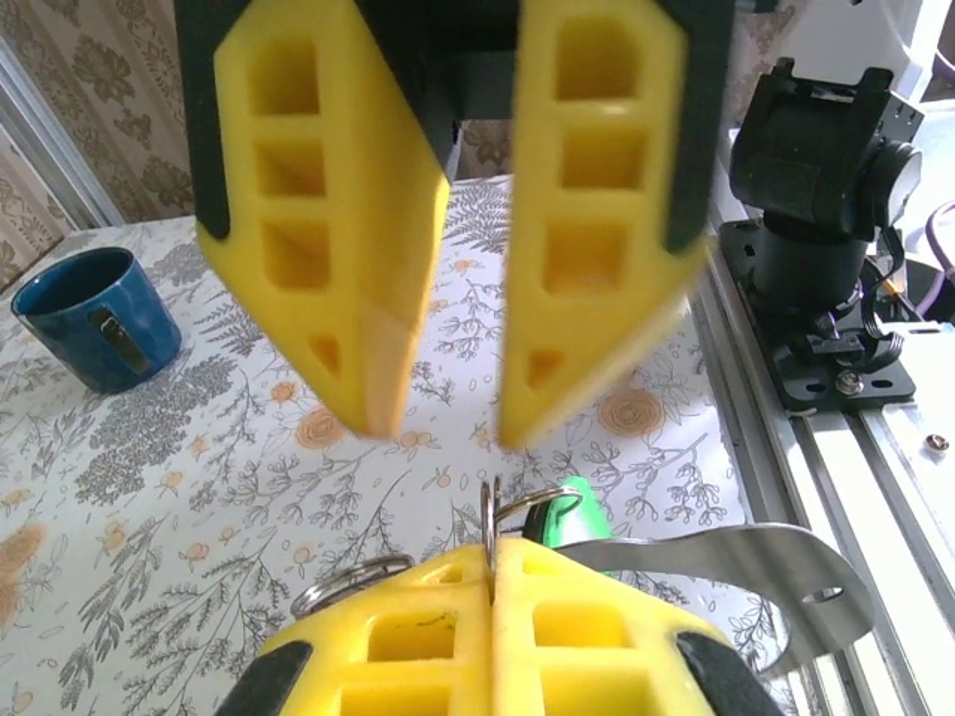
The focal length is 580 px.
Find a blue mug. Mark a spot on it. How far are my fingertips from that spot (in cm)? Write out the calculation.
Where the fingertips would meet: pixel (493, 571), depth ≈ 9.4 cm
Blue mug: pixel (94, 309), depth ≈ 40.9 cm
Forward = object depth − fingertip depth = 40.9 − 9.4 = 31.5 cm
Right of the fingertips ≈ -27.7 cm
Down from the fingertips ≈ -6.9 cm
Total distance = √(forward² + right² + down²) = √(31.5² + (-27.7)² + (-6.9)²) = 42.5 cm
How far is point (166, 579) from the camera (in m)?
0.329
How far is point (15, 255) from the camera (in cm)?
66.9
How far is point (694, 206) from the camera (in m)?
0.070
